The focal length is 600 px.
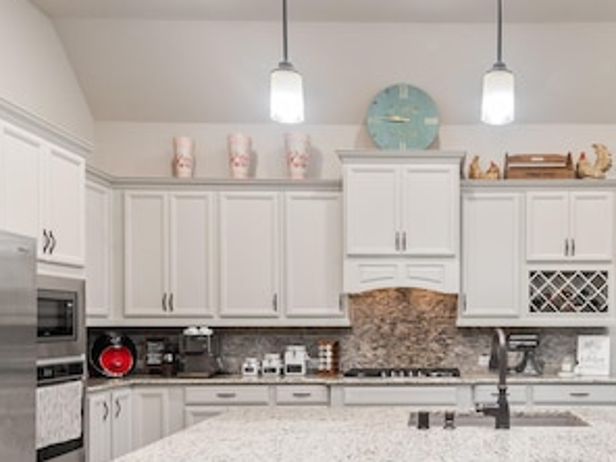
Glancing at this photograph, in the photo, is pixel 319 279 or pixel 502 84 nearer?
pixel 502 84

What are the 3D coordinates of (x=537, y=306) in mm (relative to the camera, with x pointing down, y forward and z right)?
(549, 4118, 1685)

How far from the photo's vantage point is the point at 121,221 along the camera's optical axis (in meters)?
4.80

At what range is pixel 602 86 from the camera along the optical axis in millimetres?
4233

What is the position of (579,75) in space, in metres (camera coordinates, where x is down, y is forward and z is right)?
(-1.14, 4.23, 2.00)

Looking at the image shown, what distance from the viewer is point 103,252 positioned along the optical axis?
4.68 metres

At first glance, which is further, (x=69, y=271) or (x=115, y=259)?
(x=115, y=259)

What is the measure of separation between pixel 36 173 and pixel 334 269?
1920 millimetres

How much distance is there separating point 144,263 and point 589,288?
3293 mm

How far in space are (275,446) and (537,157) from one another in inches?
130

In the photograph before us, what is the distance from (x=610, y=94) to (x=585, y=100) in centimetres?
18

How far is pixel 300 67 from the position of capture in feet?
15.1

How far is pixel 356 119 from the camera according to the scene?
4.76 m

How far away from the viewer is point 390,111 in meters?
4.57

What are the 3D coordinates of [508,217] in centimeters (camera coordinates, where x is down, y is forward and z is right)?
(-10, 422, 148)

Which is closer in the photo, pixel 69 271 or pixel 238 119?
pixel 69 271

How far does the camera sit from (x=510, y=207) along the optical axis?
4217mm

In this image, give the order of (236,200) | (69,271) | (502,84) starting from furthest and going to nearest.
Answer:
(236,200), (69,271), (502,84)

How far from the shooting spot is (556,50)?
4167 mm

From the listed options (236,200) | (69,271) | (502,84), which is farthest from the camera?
(236,200)

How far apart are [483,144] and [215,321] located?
2454 mm

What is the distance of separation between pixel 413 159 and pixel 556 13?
1.37 metres

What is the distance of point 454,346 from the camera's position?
448 centimetres
